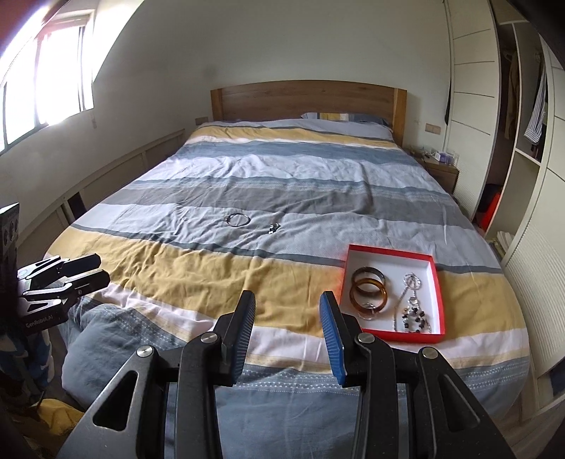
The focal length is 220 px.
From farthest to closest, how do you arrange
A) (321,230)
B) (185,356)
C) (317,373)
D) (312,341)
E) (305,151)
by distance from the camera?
1. (305,151)
2. (321,230)
3. (312,341)
4. (317,373)
5. (185,356)

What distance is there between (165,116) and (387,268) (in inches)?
94.22

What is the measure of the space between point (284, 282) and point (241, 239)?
185 millimetres

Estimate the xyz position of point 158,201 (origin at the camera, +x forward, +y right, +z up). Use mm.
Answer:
(755, -516, 157)

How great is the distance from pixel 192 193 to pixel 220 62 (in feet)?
5.865

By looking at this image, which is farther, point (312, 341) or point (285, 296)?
point (285, 296)

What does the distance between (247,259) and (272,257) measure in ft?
0.193

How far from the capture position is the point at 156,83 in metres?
1.443

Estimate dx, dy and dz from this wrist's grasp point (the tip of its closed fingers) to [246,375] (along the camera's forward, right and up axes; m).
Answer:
(0.164, -0.066, -0.176)

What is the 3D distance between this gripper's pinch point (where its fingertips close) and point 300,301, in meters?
0.292

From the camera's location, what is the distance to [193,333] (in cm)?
34.0

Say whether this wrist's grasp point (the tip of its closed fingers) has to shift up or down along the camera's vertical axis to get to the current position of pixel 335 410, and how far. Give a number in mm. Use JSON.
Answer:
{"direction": "down", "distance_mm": 196}

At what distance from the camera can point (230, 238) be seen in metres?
0.565

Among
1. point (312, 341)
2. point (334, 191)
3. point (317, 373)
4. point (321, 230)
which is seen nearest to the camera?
point (317, 373)

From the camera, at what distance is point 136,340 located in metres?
0.313

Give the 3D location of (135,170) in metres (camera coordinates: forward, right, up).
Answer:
(1.564, -1.384, 0.645)

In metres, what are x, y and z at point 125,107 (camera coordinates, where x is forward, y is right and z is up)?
(1.213, -1.390, 1.147)

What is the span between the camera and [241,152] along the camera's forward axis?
1221 millimetres

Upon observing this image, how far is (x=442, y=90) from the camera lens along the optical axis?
4.230 ft

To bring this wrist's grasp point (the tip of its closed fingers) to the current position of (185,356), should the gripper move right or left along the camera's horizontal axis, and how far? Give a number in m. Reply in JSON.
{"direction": "left", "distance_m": 0.037}

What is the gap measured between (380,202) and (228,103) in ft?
6.214

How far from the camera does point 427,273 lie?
1.397 feet

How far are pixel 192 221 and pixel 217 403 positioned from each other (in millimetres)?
524

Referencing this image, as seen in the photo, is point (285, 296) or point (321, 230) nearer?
point (285, 296)

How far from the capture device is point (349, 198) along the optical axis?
27.52 inches

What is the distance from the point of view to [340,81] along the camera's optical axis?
4.917 ft
